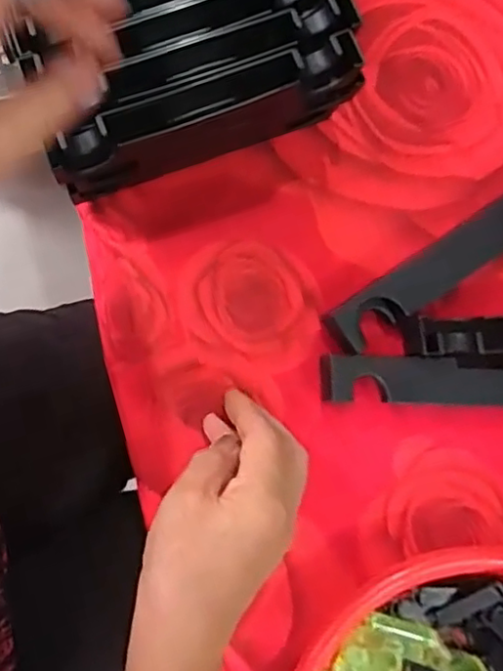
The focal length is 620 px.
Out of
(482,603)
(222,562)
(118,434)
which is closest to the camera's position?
(222,562)

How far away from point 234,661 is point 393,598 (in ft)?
0.336

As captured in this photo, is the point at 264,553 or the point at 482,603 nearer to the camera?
the point at 264,553

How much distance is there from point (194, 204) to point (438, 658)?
0.305m

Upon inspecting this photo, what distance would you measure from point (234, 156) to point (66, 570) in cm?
34.9

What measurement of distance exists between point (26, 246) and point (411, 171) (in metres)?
0.638

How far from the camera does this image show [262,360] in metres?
0.427

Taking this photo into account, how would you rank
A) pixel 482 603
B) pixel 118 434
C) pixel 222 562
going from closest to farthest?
pixel 222 562 < pixel 482 603 < pixel 118 434

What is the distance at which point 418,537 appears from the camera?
434 millimetres

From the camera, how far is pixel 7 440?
50.0 cm

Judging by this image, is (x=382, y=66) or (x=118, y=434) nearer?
(x=382, y=66)

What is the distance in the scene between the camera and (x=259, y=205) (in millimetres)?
437

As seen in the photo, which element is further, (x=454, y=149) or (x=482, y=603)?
(x=454, y=149)

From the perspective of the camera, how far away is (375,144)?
1.513 feet

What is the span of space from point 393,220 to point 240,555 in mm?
250

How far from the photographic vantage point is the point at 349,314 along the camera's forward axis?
16.45 inches

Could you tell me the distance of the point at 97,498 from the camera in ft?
1.713

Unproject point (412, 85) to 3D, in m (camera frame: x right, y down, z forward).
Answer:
(0.117, -0.187, 0.466)

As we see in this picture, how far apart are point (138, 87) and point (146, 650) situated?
0.294 m

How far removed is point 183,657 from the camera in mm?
319

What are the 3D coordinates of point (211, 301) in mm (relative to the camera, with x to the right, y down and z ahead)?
(-29, -25, 423)

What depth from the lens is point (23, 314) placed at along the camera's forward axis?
507 mm

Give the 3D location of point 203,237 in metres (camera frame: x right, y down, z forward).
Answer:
(-0.035, -0.069, 0.428)
